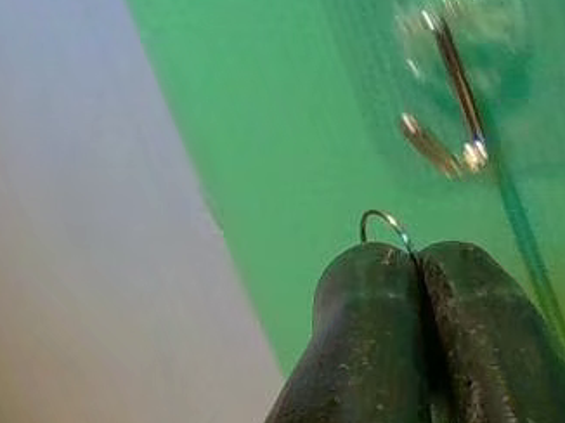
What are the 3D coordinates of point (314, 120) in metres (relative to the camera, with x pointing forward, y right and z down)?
(0.147, 0.007, -0.019)

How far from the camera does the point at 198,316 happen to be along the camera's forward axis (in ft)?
0.775

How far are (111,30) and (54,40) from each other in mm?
40

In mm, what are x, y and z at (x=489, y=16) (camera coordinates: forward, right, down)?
(106, 32, -30)

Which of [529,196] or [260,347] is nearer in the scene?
[529,196]

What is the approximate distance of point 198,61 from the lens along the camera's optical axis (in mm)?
172

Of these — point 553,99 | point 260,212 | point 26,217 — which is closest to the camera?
point 553,99

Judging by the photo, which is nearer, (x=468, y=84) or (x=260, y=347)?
(x=468, y=84)

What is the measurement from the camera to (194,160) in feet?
0.636

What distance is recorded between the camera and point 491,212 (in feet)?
0.393

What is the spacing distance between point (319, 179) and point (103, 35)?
9.1cm

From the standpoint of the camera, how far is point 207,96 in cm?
17.6

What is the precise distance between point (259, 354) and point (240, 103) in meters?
0.085

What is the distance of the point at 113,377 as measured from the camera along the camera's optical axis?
0.332m

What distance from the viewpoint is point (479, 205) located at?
0.121 metres

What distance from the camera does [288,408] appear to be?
67 mm

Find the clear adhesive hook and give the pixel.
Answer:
[446, 110]

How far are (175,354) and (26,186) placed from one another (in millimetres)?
105
